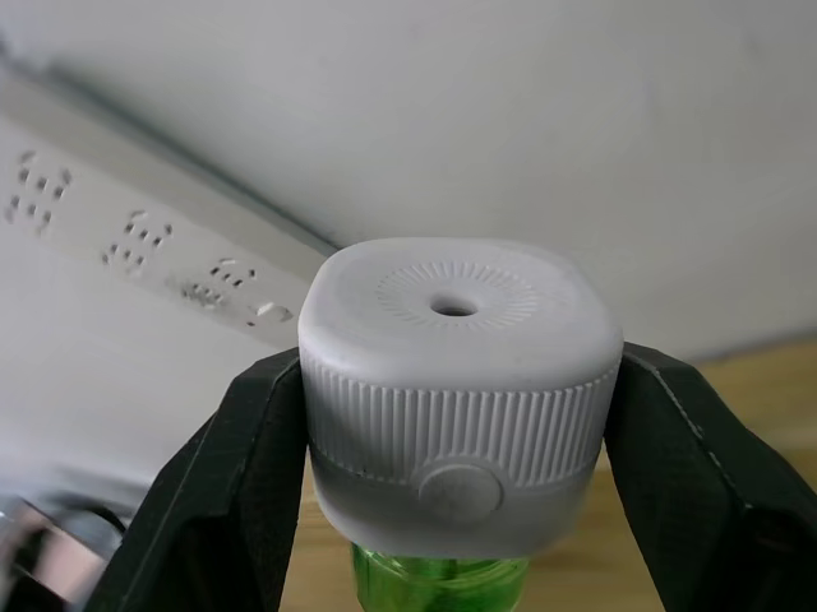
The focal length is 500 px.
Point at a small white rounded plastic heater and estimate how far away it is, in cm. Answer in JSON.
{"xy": [460, 384], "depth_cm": 7.1}
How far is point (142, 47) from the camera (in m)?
0.173
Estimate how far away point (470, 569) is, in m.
0.092
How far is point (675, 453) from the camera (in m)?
0.069
